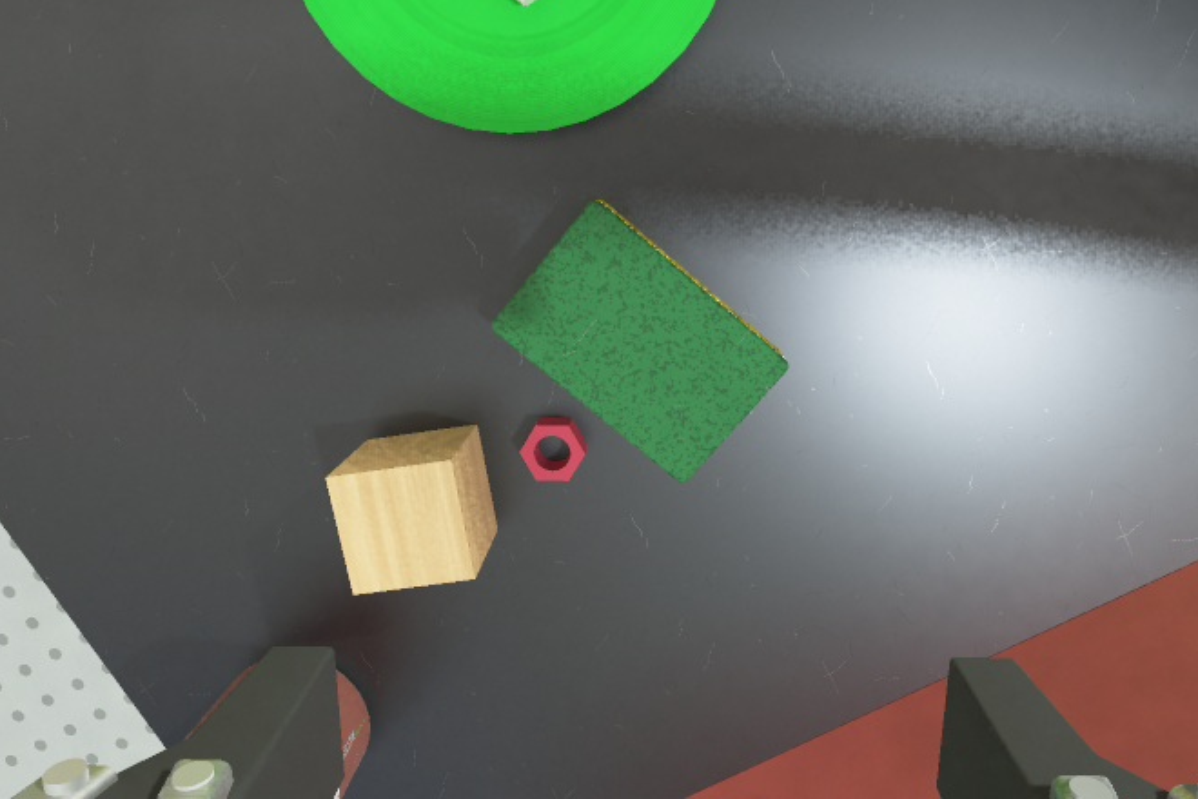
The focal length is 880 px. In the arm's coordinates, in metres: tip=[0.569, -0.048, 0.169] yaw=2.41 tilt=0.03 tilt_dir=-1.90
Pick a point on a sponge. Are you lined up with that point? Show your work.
Sponge: at (639, 342)
Where the gripper would land: (652, 377)
Error right in the image ≈ -0.006 m
Error up in the image ≈ 0.015 m
Image right, in the arm's axes = (cos(yaw), sin(yaw)) = (cos(2.41), sin(2.41)) = (-0.744, 0.668)
Image up, in the arm's axes = (-sin(yaw), cos(yaw)) = (-0.668, -0.744)
Move = error right · image right + error up · image up = -0.006 · (-0.744, 0.668) + 0.015 · (-0.668, -0.744) = (-0.006, -0.015) m
New position = tip + move = (0.569, -0.048) + (-0.006, -0.015) = (0.563, -0.063) m
Distance to move = √((-0.006)² + (-0.015)²) = 0.016 m
Lined up (within 0.02 m)? 0.016 < 0.02, so yes
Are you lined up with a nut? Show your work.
Nut: at (541, 462)
Where the gripper would land: (652, 377)
Error right in the image ≈ -0.050 m
Error up in the image ≈ -0.045 m
Image right, in the arm's axes = (cos(yaw), sin(yaw)) = (cos(2.41), sin(2.41)) = (-0.744, 0.668)
Image up, in the arm's axes = (-sin(yaw), cos(yaw)) = (-0.668, -0.744)
Move = error right · image right + error up · image up = -0.050 · (-0.744, 0.668) + (-0.045) · (-0.668, -0.744) = (0.067, 0.000) m
New position = tip + move = (0.569, -0.048) + (0.067, 0.000) = (0.636, -0.048) m
Distance to move = √(0.067² + 0.000²) = 0.067 m
Lined up (within 0.02 m)? 0.067 ≥ 0.02, so no
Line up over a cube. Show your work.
Cube: at (414, 509)
Where the gripper would land: (652, 377)
Error right in the image ≈ -0.097 m
Error up in the image ≈ -0.051 m
Image right, in the arm's axes = (cos(yaw), sin(yaw)) = (cos(2.41), sin(2.41)) = (-0.744, 0.668)
Image up, in the arm's axes = (-sin(yaw), cos(yaw)) = (-0.668, -0.744)
Move = error right · image right + error up · image up = -0.097 · (-0.744, 0.668) + (-0.051) · (-0.668, -0.744) = (0.106, -0.027) m
New position = tip + move = (0.569, -0.048) + (0.106, -0.027) = (0.675, -0.075) m
Distance to move = √(0.106² + (-0.027)²) = 0.109 m
Lined up before the move (within 0.02 m)? 0.109 ≥ 0.02, so no
